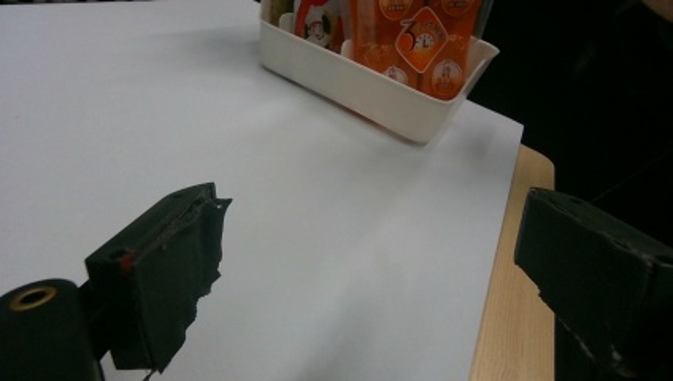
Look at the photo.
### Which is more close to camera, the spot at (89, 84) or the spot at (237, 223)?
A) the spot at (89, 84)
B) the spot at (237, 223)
B

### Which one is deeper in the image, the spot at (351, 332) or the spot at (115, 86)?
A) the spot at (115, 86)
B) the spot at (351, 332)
A

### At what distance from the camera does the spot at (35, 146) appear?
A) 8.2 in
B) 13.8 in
A

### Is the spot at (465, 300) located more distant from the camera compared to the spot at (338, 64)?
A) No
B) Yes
A

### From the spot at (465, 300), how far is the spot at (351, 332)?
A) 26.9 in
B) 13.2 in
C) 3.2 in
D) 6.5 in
C

